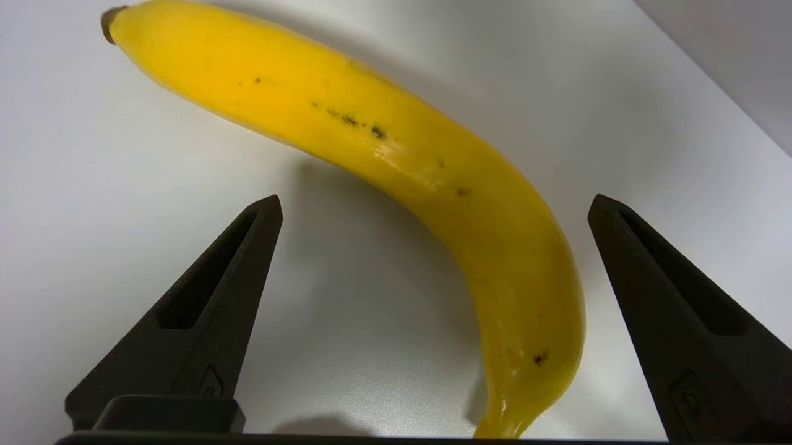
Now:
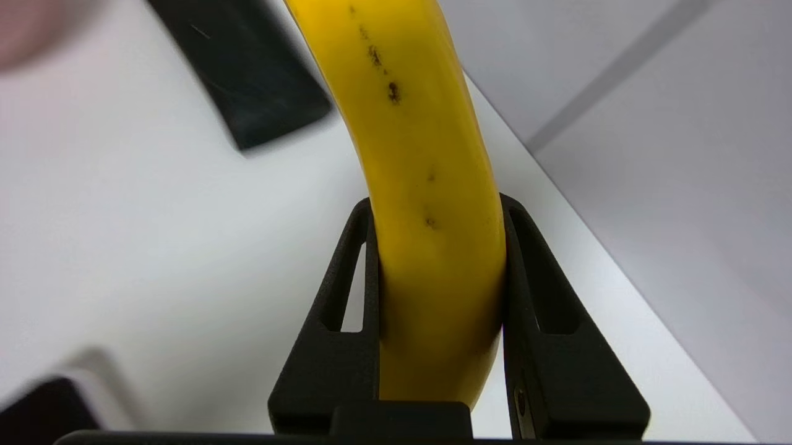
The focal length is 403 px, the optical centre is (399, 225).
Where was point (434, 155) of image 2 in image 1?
moved
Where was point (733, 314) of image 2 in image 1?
out of view
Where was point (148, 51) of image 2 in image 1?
out of view
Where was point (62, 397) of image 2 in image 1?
out of view
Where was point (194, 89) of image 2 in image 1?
out of view
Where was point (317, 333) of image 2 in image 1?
on the gripper
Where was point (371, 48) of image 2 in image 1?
moved
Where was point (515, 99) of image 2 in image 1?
out of view
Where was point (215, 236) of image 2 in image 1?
out of view
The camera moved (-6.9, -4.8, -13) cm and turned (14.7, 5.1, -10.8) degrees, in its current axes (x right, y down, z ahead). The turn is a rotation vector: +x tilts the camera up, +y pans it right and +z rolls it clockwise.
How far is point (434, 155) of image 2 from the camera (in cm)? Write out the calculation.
Same point in image 1: it moved, so can't triangulate
Depth by eye ≈ 8.1 cm
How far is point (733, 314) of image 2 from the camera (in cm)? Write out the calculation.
Same point in image 1: out of view, so can't triangulate
Depth by eye ≈ 24.2 cm
